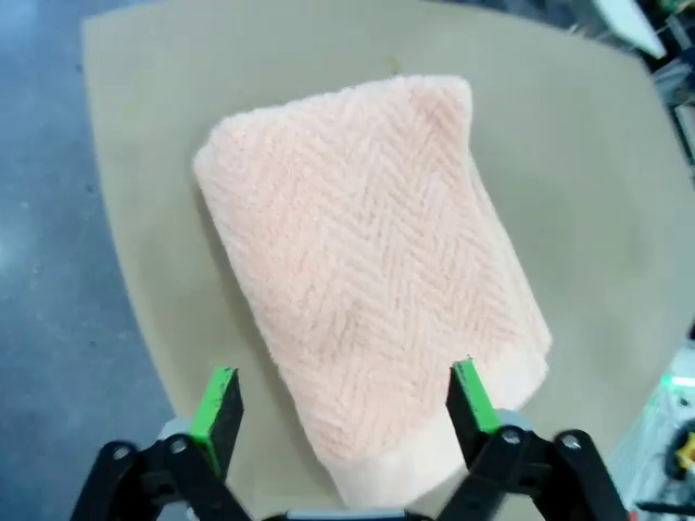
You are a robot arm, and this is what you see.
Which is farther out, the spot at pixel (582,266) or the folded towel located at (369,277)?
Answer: The spot at pixel (582,266)
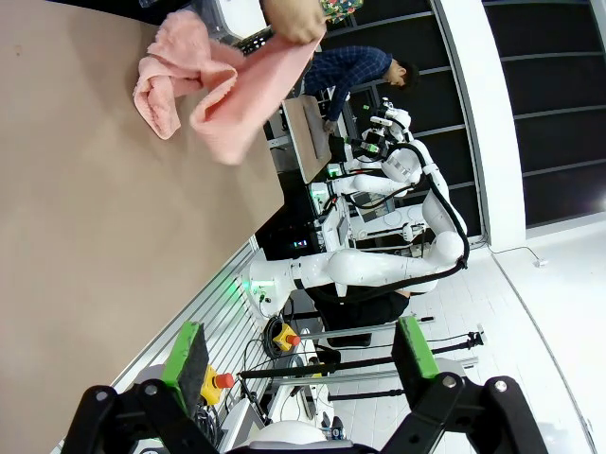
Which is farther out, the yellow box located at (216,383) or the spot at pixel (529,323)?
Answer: The spot at pixel (529,323)
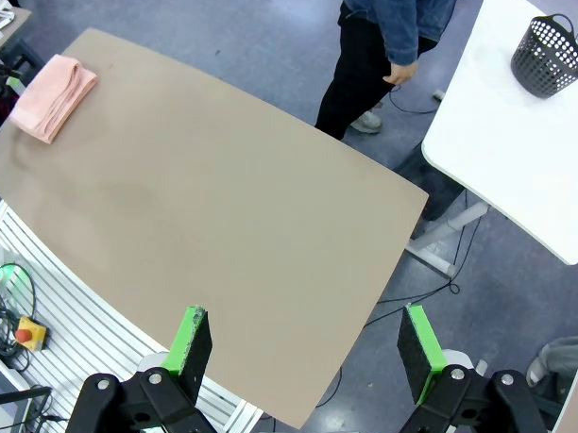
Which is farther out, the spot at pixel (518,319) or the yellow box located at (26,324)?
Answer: The spot at pixel (518,319)
